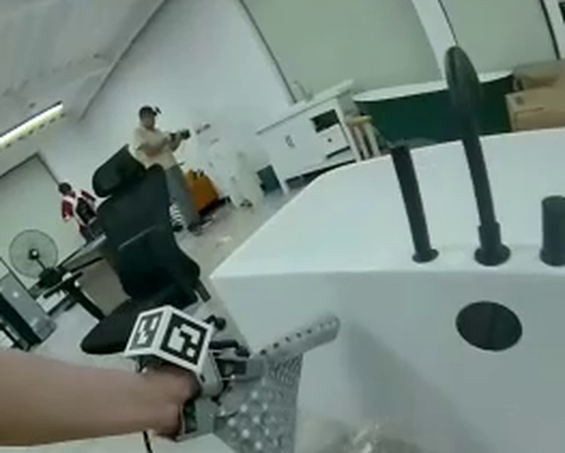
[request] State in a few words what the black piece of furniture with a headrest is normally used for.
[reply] sitting on
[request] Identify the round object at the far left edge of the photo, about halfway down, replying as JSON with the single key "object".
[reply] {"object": "fan"}
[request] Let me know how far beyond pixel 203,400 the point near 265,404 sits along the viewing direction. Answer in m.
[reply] 0.09 m
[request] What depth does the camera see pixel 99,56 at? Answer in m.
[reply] 4.51 m
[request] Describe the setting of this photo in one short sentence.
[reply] It is an indoor room with pale walls, furniture and people in the background.
